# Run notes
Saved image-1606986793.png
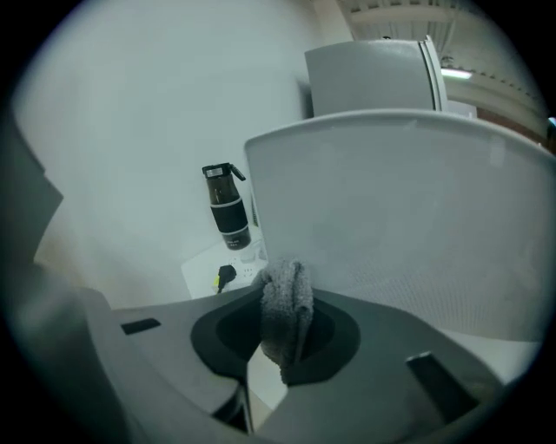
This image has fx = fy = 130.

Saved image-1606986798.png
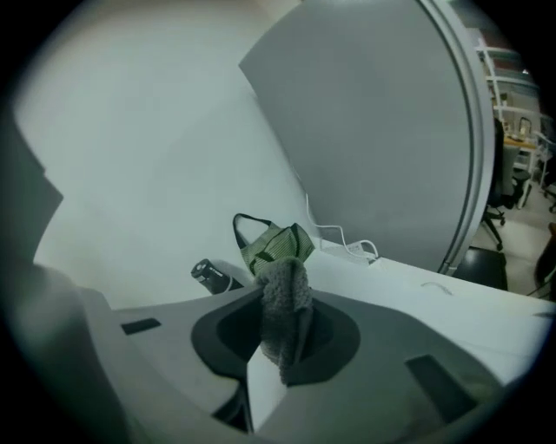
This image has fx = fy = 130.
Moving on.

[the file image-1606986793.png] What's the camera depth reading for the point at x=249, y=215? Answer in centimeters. 45.5 cm.
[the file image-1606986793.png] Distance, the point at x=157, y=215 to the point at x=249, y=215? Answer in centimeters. 28.0 cm.
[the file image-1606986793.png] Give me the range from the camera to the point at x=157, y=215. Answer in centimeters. 27.3 cm.
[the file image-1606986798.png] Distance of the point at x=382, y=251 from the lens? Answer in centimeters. 37.8 cm.
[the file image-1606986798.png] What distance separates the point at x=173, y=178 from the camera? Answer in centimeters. 32.8 cm.
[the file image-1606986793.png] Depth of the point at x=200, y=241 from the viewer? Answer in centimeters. 37.1 cm.
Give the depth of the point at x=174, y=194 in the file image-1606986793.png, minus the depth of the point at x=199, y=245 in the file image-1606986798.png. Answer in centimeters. -9.9 cm.
